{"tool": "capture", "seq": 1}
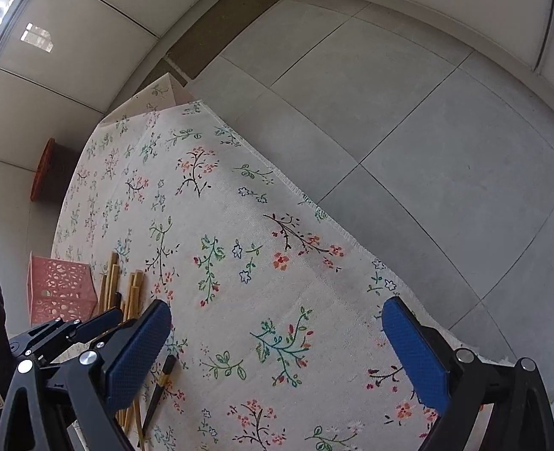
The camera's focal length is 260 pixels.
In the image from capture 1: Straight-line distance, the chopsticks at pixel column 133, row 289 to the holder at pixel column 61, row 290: 5.5 in.
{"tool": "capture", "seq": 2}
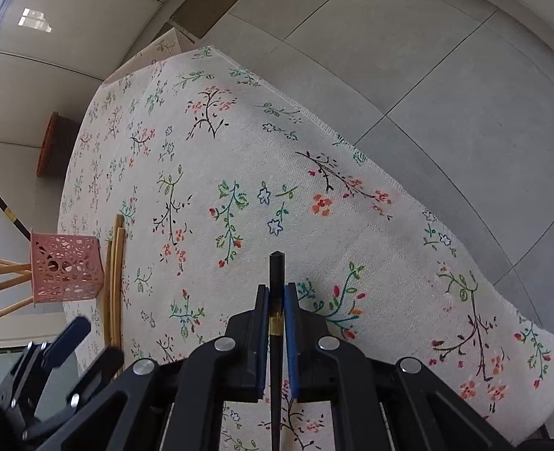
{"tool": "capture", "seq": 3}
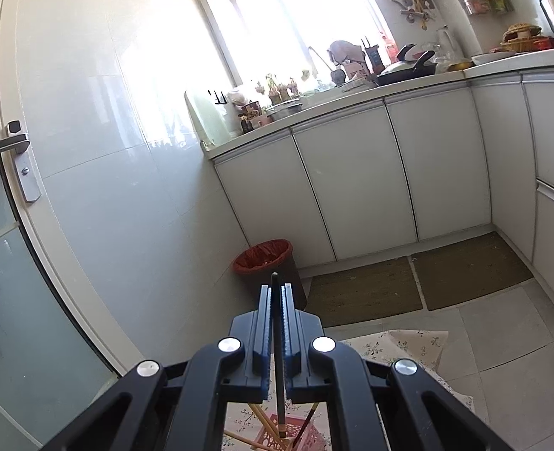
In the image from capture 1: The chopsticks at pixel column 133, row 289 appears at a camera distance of 9.0 in.
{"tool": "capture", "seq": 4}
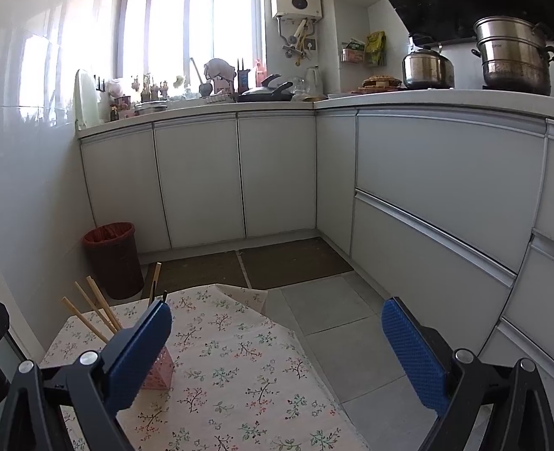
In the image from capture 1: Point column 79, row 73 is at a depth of 26.5 in.
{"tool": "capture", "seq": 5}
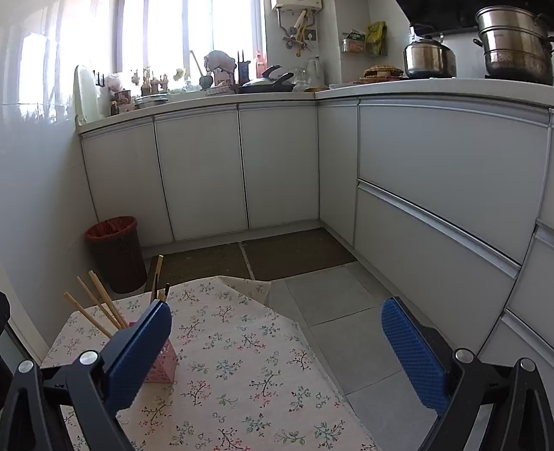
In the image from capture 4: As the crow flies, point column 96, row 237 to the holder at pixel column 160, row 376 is 37.6 in.
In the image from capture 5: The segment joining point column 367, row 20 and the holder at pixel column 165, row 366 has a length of 79.0 in.
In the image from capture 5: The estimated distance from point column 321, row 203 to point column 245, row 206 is 16.1 in.
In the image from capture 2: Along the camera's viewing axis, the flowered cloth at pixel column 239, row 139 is 6.3 in out.
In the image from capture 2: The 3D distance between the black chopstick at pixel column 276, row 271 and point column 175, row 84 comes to 8.0 in.
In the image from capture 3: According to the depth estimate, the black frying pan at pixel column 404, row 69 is 35.1 in from the camera.
